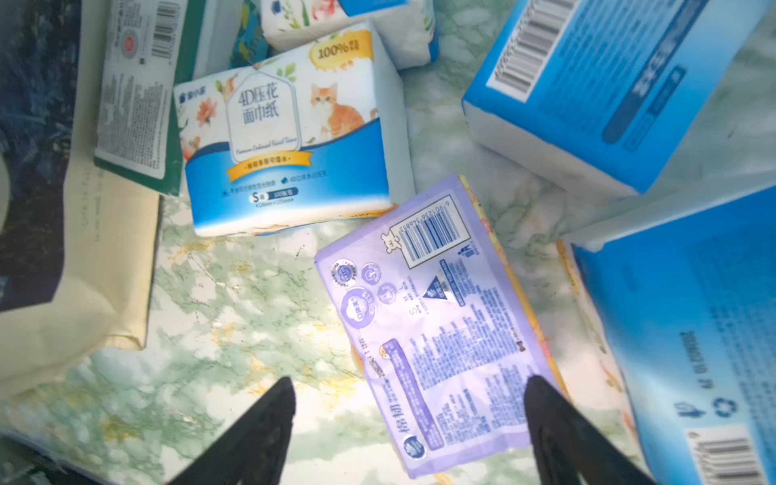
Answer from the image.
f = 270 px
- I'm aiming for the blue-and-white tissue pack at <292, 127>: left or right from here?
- Left
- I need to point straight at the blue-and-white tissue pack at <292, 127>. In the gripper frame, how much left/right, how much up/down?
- 62 millimetres to the left, 72 millimetres up
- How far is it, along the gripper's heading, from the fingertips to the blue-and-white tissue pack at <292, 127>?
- 94 millimetres
